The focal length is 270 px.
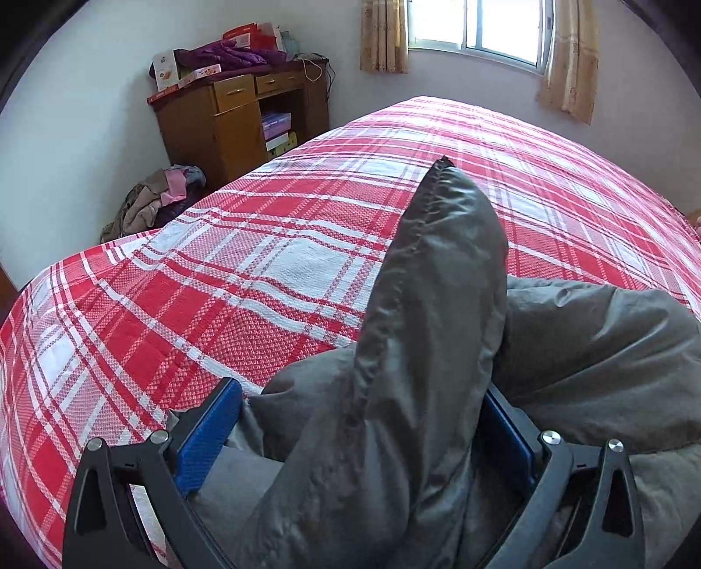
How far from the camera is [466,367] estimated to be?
8.1 centimetres

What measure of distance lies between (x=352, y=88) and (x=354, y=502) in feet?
7.04

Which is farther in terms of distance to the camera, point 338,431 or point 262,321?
point 262,321

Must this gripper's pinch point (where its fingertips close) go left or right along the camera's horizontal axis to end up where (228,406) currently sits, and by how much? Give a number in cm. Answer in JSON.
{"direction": "left", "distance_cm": 4.9}

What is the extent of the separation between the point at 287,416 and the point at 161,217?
1379 millimetres

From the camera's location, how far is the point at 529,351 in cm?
9.1

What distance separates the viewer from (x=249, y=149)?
1.19 m

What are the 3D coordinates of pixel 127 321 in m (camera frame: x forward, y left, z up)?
(0.142, 0.159, -0.013)

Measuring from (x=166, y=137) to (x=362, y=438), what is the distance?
1745mm

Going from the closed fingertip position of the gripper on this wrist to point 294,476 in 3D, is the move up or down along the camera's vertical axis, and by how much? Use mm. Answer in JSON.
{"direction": "down", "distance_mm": 19}

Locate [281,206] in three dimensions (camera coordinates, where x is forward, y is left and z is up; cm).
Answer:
(22.1, 6.3, 8.4)

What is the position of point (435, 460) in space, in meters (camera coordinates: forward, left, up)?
(0.069, -0.025, -0.047)

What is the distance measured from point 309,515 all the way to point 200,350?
10.4cm

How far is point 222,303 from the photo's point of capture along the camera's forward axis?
15.0 centimetres

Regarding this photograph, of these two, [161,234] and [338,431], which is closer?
[338,431]

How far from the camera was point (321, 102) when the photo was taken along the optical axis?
5.050 ft

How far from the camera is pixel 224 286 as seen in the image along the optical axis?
159 millimetres

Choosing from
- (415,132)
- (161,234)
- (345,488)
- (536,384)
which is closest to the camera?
(345,488)

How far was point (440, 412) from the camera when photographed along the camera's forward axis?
2.91 inches

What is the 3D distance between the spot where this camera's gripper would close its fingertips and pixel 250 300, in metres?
0.07

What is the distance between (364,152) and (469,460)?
1.095 feet

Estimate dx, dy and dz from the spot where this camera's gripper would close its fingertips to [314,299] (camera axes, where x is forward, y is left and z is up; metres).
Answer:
(0.021, 0.021, 0.037)

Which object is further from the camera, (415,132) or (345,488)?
(415,132)

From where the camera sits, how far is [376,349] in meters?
0.08

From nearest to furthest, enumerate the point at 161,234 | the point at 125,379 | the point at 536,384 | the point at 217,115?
1. the point at 536,384
2. the point at 125,379
3. the point at 161,234
4. the point at 217,115

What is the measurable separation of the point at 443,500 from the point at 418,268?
0.08 meters

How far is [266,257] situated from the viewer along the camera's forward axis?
176 mm
